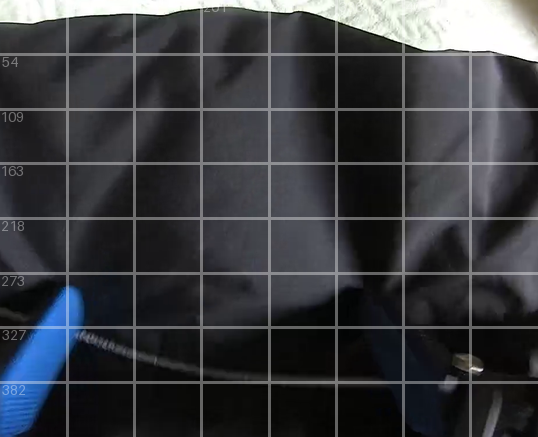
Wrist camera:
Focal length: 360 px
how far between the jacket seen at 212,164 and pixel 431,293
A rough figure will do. The distance is about 86 millimeters.
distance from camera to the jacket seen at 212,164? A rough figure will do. 101 millimeters.
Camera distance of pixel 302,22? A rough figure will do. That's 113 millimeters.
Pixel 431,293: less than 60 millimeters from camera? no
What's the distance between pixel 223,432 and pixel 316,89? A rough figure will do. Best guess: 115 millimeters.
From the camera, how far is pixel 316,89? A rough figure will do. The depth is 112 millimeters.
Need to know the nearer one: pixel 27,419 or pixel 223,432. It's pixel 27,419.
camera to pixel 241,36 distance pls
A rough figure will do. Somewhere near 109 millimeters.
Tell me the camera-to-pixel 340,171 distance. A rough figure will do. 112 millimeters, roughly.
